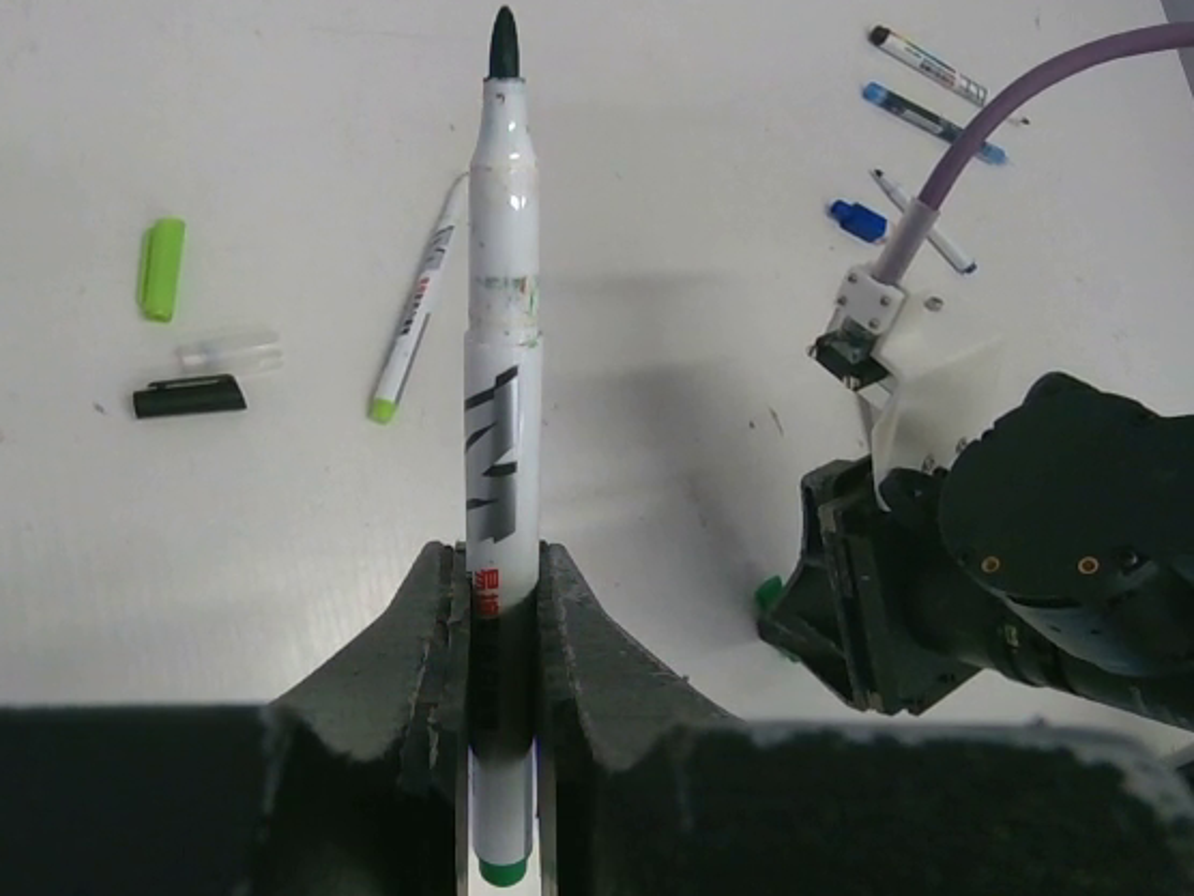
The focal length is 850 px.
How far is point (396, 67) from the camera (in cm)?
40.1
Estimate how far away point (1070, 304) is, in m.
0.551
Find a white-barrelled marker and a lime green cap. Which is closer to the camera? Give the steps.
White-barrelled marker: pixel (503, 181), depth ≈ 9.4 cm
Lime green cap: pixel (159, 267), depth ≈ 33.4 cm
Depths: 9.4 < 33.4
Closer: white-barrelled marker
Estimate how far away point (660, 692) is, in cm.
8.2
